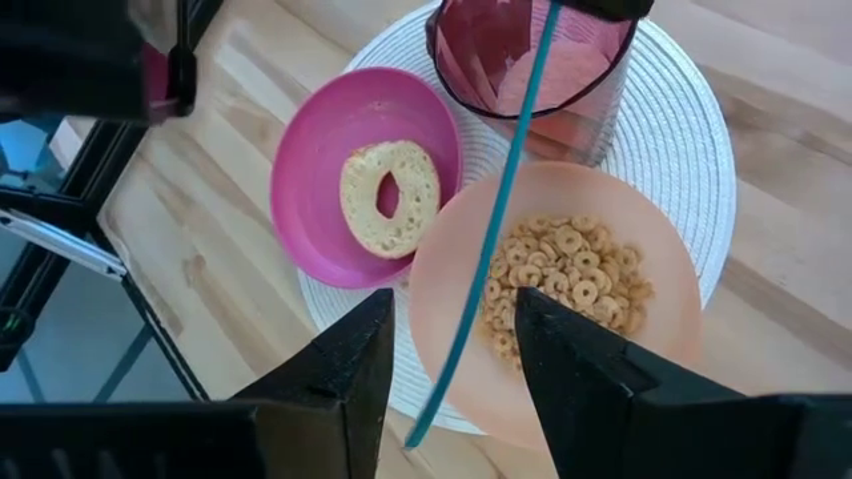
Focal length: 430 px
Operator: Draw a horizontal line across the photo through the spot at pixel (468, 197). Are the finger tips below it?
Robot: Yes.
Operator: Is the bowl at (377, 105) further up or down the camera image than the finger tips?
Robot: Up.
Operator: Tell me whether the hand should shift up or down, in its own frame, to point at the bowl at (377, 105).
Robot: Up.
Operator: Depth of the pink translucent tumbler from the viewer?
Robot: About 23.1 cm.
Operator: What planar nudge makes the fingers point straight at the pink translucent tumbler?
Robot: 2.1 cm to the right / 8.0 cm up.
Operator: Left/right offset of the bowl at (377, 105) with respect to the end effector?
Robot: 5.5 cm to the left.
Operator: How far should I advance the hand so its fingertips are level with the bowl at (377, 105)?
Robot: About 32.1 cm.
